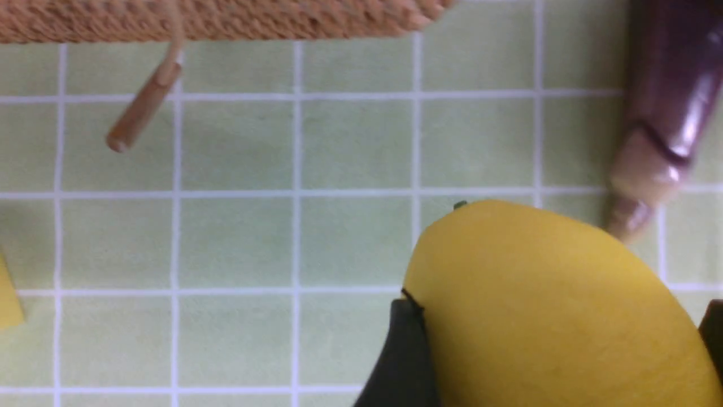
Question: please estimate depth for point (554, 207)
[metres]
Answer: In camera coordinates, point (554, 207) has a depth of 0.201 m.

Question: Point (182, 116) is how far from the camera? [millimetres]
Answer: The distance between the lens and point (182, 116) is 197 mm.

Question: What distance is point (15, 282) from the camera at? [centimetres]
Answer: In this image, the depth of point (15, 282) is roughly 19.1 cm.

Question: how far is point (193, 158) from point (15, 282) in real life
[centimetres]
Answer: The distance separating point (15, 282) and point (193, 158) is roughly 8.0 cm.

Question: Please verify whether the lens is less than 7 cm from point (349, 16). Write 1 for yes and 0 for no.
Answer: 0

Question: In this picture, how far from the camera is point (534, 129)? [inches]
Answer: In camera coordinates, point (534, 129) has a depth of 8.0 in.

